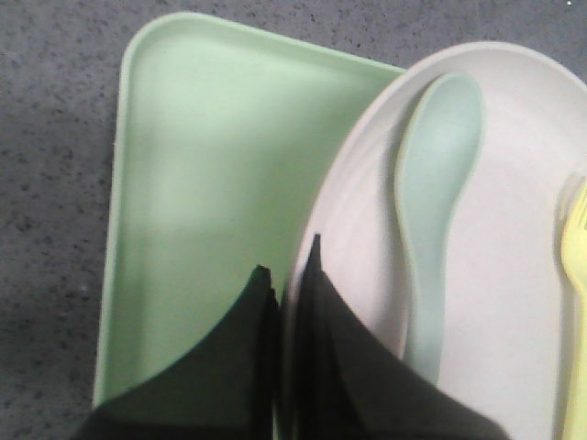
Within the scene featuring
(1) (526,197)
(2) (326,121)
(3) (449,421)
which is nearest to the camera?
(3) (449,421)

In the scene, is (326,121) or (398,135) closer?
(398,135)

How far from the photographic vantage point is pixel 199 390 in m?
0.066

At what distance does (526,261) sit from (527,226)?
0.053 ft

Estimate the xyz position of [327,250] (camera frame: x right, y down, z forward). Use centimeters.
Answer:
(1.1, 1.7, 15.1)

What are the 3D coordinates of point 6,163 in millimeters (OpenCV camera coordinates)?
(-103, -13, 163)

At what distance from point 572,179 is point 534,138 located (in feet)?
0.103

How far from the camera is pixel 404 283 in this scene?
0.171 meters

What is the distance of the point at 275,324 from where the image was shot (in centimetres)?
11.3

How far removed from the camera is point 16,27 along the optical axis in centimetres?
17.3

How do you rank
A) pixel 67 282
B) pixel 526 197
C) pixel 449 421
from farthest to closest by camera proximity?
1. pixel 526 197
2. pixel 67 282
3. pixel 449 421

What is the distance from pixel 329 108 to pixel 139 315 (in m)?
0.136

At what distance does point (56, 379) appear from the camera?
0.157 meters

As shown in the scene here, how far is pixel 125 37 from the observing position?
0.633 feet

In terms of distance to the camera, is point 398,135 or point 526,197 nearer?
point 398,135

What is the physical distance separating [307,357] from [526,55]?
5.89 inches

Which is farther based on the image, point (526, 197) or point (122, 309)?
point (526, 197)

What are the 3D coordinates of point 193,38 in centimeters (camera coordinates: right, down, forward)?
(-4.5, -7.3, 20.3)

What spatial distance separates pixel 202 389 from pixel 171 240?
0.124 metres

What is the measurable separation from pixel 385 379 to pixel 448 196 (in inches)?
4.93

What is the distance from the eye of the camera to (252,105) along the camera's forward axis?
8.42 inches

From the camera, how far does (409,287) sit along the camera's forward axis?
17.0cm

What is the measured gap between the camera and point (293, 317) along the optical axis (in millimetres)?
113
